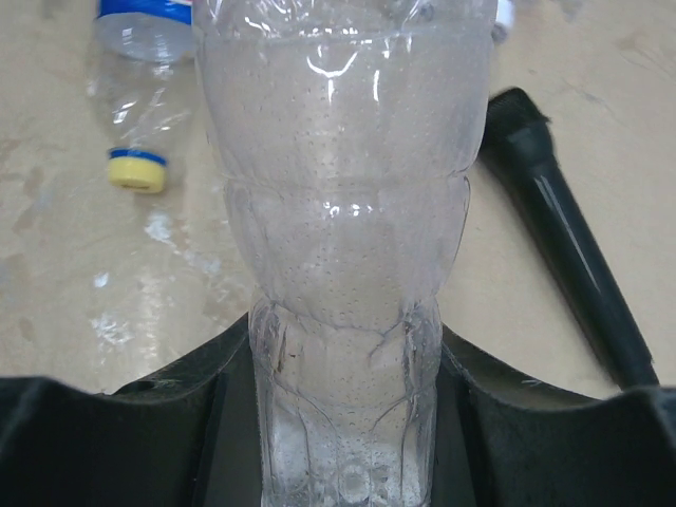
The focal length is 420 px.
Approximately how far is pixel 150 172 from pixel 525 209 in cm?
24.4

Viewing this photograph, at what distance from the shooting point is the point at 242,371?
88mm

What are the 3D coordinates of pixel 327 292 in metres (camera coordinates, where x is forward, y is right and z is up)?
(0.076, -0.003, -0.006)

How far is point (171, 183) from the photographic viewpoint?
0.875ft

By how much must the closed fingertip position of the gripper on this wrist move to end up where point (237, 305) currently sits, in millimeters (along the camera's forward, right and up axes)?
(116, -68, -11)

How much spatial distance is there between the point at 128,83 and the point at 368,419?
0.276 metres

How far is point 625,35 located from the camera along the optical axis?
0.348m

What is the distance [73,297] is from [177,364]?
206 millimetres

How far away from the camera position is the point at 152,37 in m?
0.231

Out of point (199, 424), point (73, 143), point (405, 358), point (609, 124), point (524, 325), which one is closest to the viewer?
point (199, 424)

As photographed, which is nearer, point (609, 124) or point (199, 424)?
point (199, 424)

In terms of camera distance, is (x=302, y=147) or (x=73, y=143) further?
(x=73, y=143)

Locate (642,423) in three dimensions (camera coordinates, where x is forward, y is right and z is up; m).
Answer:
(0.034, 0.024, -0.013)

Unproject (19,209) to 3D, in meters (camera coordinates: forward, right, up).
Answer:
(0.249, -0.198, 0.031)

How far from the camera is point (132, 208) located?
0.261 meters

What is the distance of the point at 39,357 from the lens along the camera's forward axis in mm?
242

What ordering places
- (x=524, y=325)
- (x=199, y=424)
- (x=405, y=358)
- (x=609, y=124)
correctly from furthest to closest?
(x=609, y=124)
(x=524, y=325)
(x=405, y=358)
(x=199, y=424)

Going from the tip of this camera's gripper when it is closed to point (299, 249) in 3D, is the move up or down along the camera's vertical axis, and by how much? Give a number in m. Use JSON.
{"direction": "up", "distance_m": 0.020}

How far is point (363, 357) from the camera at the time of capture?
0.081m

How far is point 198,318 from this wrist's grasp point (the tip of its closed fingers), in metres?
0.146

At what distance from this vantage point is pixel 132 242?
10.18 inches

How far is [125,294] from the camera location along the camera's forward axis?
0.254 metres

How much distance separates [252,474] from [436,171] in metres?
0.080

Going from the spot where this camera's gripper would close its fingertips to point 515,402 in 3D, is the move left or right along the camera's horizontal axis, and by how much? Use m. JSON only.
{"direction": "right", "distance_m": 0.027}

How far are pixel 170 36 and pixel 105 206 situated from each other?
0.109 m

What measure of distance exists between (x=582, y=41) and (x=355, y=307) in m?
0.376

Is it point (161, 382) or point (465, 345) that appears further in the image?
point (465, 345)
